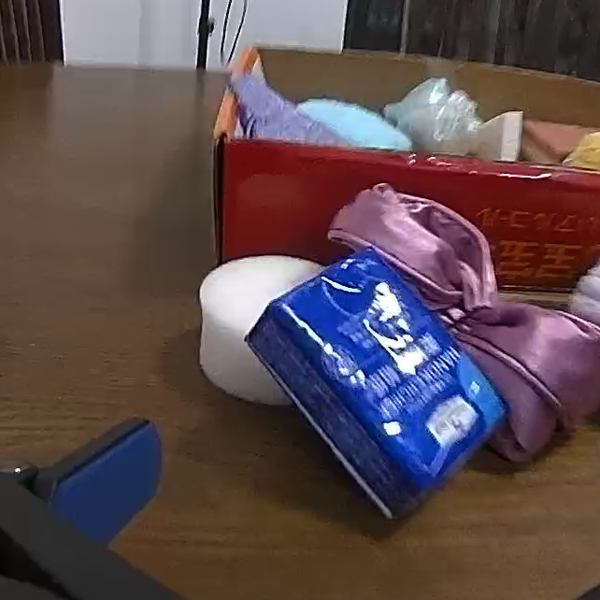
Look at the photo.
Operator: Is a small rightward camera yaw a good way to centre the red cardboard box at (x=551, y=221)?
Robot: yes
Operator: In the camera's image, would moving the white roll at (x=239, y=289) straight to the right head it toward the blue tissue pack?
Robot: yes
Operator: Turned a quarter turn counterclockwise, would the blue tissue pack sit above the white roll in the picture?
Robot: yes
